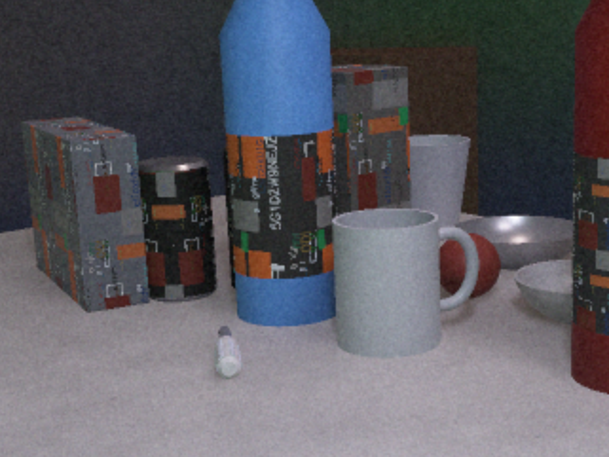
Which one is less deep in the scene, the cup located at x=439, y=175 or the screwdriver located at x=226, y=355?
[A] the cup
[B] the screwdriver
B

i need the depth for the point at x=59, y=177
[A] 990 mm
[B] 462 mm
A

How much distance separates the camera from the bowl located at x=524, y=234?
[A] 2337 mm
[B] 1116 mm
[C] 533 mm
B

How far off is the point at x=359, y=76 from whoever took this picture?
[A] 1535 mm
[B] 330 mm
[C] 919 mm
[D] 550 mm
C

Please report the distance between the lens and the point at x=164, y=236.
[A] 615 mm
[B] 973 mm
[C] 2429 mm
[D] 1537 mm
B

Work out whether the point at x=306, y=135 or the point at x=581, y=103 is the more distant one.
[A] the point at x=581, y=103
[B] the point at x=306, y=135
B

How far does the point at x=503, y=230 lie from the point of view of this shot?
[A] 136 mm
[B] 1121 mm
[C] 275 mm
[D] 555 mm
B

